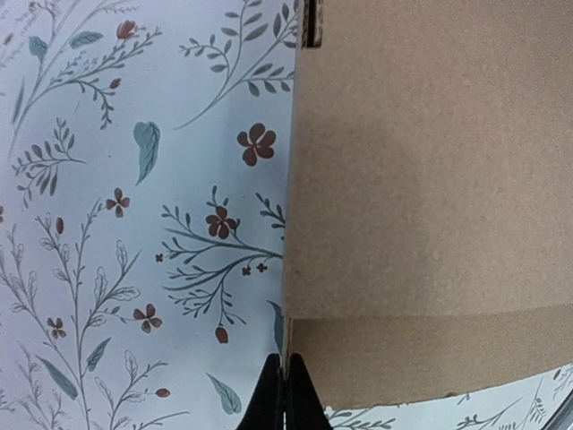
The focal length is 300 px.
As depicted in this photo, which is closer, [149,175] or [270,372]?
[270,372]

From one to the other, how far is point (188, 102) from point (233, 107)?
0.81 inches

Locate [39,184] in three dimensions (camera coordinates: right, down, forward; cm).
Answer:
(-12.8, -1.3, 12.5)

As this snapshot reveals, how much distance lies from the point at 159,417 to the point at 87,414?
2.09 inches

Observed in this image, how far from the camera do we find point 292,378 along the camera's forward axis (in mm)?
76

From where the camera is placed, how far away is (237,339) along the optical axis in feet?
0.415

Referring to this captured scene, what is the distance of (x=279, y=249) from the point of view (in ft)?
0.410

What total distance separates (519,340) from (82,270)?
0.749 feet

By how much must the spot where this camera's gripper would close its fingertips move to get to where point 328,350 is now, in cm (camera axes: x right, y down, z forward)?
(1.8, 0.5, 2.4)

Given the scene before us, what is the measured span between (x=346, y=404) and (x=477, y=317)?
0.074 m

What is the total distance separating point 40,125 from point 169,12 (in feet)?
0.298

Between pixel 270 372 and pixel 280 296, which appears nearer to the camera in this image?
pixel 270 372

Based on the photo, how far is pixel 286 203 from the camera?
0.409ft

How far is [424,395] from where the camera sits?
12.1cm

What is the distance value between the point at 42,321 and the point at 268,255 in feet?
0.447

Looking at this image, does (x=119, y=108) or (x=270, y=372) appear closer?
(x=270, y=372)

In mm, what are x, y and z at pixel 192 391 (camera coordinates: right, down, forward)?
(-45, 89, 127)

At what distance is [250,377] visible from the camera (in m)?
0.127

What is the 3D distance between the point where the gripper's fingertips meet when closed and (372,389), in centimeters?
5.4

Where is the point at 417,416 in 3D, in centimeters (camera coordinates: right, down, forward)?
(7.2, 11.0, 12.7)

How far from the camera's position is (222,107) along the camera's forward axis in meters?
0.124

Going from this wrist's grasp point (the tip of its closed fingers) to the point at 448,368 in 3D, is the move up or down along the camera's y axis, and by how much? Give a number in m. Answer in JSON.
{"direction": "down", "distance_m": 0.023}

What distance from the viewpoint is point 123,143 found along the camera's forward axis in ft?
0.407

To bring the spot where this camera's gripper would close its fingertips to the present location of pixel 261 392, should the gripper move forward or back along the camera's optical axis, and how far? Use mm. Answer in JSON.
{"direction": "back", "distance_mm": 24}

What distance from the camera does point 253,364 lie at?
127mm
